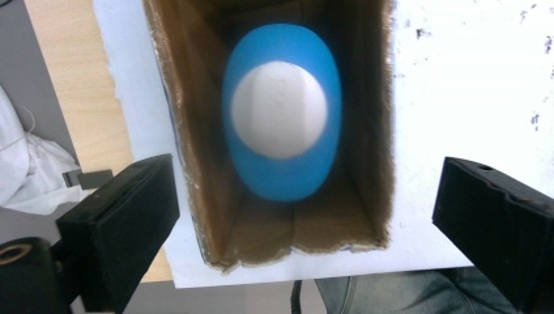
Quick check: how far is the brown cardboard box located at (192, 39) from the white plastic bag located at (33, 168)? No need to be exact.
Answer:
~1185 millimeters
